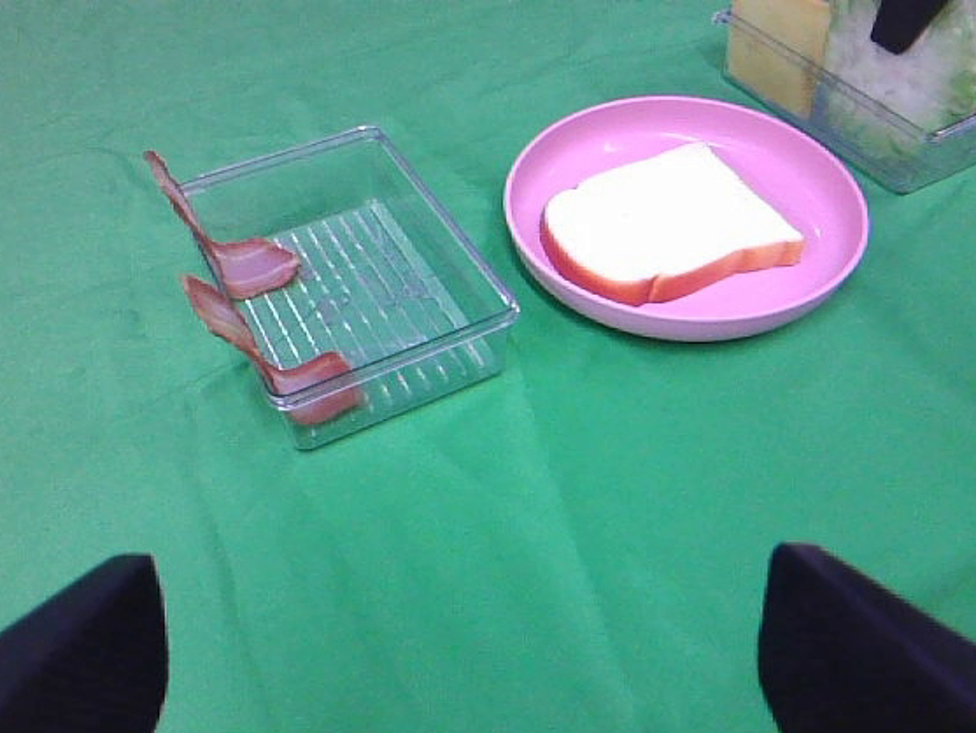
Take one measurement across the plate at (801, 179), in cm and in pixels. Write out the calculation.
True size: about 20.7 cm
Edge pixels: (507, 219), (868, 219)
Apparent size = 868 - 507 = 361 px
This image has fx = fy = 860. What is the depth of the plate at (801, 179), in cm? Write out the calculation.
Depth = focal length * true size / apparent size = 860 * 20.7 / 361 = 49.3 cm
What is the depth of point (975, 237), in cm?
53.2
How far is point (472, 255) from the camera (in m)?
0.46
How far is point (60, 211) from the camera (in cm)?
57.6
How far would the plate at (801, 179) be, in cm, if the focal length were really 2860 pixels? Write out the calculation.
Depth = focal length * true size / apparent size = 2860 * 20.7 / 361 = 164.0 cm
